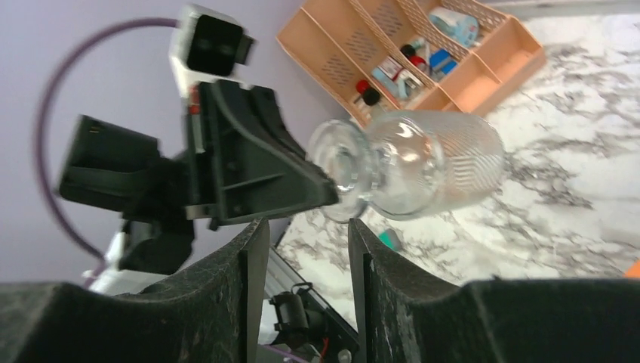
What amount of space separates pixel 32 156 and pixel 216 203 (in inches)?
19.95

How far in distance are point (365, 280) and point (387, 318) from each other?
29 mm

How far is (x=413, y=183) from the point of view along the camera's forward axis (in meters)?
0.182

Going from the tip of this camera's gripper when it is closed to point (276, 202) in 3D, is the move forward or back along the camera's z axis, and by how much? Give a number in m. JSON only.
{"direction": "forward", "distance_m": 0.055}

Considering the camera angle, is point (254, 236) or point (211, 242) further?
point (211, 242)

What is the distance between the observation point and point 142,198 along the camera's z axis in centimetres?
28.4

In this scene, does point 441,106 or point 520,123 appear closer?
point 520,123

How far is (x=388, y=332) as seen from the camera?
0.063m

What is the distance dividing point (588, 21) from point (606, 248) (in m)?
0.398

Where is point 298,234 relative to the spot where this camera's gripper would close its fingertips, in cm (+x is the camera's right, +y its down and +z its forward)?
(-5.4, 11.1, 68.3)

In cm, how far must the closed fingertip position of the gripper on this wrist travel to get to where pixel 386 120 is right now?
8.6

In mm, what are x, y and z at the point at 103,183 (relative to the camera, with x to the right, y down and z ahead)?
(-181, 0, 269)

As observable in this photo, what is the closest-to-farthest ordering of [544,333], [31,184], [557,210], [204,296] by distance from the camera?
[544,333] < [204,296] < [557,210] < [31,184]

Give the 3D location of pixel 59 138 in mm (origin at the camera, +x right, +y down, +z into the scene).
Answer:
(-442, -76, 545)

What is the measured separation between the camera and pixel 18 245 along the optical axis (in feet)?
1.836

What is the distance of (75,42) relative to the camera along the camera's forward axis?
51.7 centimetres

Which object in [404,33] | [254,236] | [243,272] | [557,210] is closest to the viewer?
[243,272]

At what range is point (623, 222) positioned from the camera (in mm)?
437

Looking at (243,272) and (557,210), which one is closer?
(243,272)

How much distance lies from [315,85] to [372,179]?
2.281ft

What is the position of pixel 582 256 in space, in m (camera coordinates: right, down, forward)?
(0.364, 0.102, 0.452)

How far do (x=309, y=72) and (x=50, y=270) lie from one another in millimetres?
637

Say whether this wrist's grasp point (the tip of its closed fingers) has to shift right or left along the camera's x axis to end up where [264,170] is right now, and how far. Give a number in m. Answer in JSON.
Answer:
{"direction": "left", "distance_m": 0.031}

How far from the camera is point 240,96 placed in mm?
231

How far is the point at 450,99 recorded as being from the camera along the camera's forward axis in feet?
1.981

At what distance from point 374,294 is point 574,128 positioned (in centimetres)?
59.9

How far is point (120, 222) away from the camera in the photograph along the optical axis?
643mm
